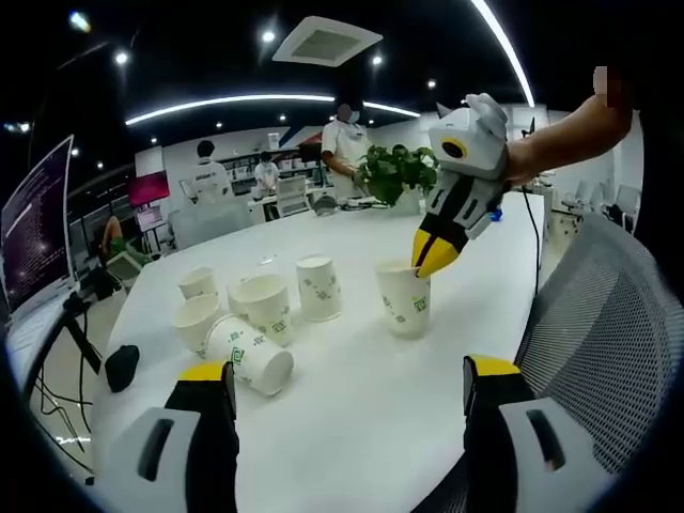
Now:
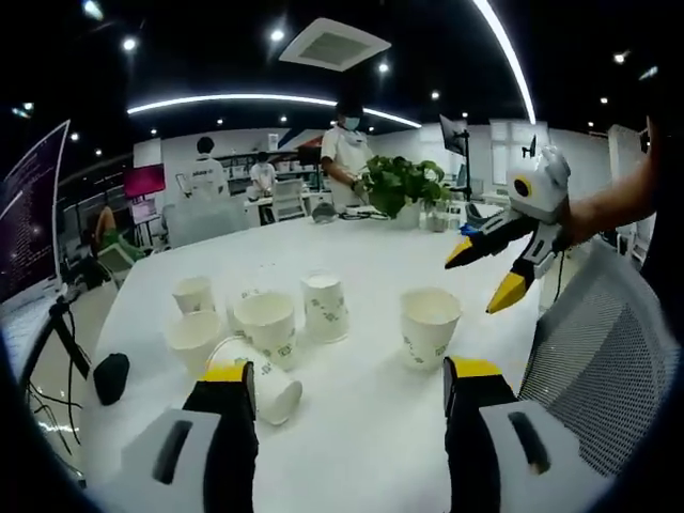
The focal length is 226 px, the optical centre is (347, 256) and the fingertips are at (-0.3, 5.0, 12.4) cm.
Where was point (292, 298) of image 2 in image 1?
[285, 279]
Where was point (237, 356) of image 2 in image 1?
[232, 332]
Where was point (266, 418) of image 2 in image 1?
[259, 389]
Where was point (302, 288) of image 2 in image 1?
[297, 271]
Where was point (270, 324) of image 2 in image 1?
[263, 300]
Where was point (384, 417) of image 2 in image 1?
[371, 384]
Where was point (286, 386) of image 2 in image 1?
[276, 355]
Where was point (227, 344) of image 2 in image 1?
[224, 322]
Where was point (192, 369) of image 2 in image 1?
[194, 351]
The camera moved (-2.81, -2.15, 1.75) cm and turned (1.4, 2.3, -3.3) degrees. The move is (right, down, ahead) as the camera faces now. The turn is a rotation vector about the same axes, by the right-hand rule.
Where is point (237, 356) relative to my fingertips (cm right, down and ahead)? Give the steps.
In image 1: (232, 332)
Lens distortion: too large to triangulate
Depth: about 18.9 cm
Right of the camera: about -10.9 cm
Down from the camera: about 9.9 cm
Offset = (right, down, depth) - fingertips = (-10.9, 9.9, 18.9) - (-0.3, 5.0, 12.4) = (-10.6, 4.9, 6.5) cm
Between the fingers? no
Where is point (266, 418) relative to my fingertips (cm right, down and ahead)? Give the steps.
In image 1: (259, 389)
Lens distortion: noticeable, but triangulation still works here
With the camera's turn undone = (259, 389) rotated by (-1.4, -2.3, 3.3) degrees = (239, 393)
Parallax in x = 239 - 266 = -27 px
Pixels from centre = 239 - 347 = -108 px
Depth = (focal length * move right - pixels from centre * move ahead) / parallax = (226 * (-2.81) - (-108) * 1.75) / (-27) = (-635.06 - (-189)) / (-27) = -446.06 / (-27) = 16.5 cm
Right of the camera: about -7.8 cm
Down from the camera: about 15.6 cm
Offset = (right, down, depth) - fingertips = (-7.8, 15.6, 16.5) - (-0.3, 5.0, 12.4) = (-7.5, 10.6, 4.1) cm
Between the fingers? no
